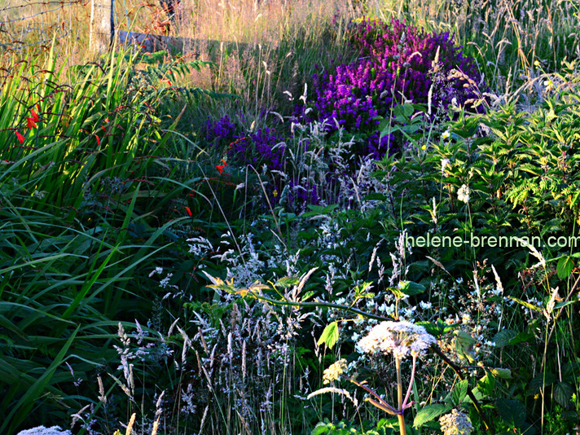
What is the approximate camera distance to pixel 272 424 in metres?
1.85

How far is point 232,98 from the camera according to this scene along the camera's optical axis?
4969 mm

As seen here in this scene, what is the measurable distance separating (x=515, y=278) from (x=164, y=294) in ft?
5.54

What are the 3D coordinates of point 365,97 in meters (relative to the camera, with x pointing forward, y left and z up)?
(4.74, -0.63, 1.00)

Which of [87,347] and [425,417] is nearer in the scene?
[425,417]

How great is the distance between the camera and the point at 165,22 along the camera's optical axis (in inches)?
138

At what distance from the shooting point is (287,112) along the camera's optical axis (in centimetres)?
525

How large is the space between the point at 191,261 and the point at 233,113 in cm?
221

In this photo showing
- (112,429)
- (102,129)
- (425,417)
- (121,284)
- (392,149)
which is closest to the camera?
(425,417)

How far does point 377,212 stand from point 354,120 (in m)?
2.01

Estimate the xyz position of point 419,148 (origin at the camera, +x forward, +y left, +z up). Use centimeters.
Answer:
(290, -66, 35)

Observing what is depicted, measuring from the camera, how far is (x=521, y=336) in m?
1.71

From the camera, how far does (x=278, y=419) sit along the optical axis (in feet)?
7.00

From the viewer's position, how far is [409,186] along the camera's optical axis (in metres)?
2.88

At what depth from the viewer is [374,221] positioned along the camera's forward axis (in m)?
2.79

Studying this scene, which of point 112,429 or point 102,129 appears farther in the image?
point 102,129

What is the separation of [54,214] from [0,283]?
0.56m

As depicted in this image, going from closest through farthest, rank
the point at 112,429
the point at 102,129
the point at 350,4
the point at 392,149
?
the point at 112,429 < the point at 102,129 < the point at 392,149 < the point at 350,4

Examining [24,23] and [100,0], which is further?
[24,23]

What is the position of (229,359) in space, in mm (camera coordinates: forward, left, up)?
(2078, 220, -517)

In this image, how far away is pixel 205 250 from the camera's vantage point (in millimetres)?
2976

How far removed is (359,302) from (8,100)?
220 centimetres

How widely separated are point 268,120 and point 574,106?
2682 millimetres
